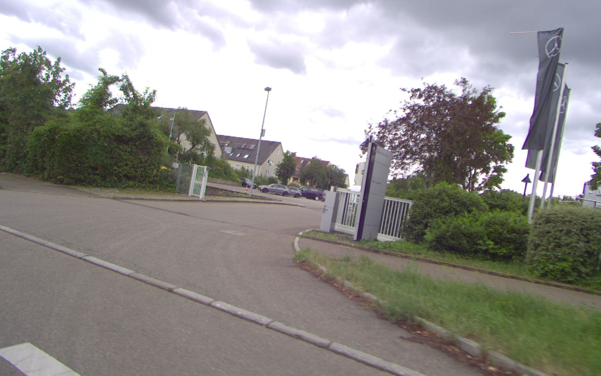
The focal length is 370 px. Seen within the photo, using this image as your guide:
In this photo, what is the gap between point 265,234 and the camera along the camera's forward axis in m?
12.1

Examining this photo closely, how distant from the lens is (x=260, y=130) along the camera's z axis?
89.0 feet

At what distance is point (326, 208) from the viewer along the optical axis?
564 inches

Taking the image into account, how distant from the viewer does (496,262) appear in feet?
33.0

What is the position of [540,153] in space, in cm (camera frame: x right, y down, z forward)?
(847, -117, 1299)

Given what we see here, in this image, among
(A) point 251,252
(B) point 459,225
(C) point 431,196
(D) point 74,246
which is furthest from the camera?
(C) point 431,196

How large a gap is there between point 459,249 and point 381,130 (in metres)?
5.79

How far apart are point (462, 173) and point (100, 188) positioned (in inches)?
724

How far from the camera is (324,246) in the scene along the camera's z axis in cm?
1080

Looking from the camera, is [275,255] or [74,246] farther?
[275,255]

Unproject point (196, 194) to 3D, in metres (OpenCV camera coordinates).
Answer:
(-6.15, 0.40, 22.44)

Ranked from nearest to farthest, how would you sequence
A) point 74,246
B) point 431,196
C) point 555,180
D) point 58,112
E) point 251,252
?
1. point 74,246
2. point 251,252
3. point 431,196
4. point 555,180
5. point 58,112

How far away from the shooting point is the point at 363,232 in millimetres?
11926

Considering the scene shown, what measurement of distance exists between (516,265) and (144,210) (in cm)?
1336

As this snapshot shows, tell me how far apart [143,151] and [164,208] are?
7.20 meters

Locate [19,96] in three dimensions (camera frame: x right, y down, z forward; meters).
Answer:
(-15.67, -4.88, 21.51)

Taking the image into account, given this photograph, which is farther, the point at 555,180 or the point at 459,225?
the point at 555,180

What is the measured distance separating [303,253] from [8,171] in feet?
76.6

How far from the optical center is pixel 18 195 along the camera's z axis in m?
14.9

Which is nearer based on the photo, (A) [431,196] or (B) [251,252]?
(B) [251,252]

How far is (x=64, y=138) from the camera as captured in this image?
65.2 feet

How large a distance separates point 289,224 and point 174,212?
4.94 meters

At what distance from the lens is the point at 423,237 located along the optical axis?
11.4 m
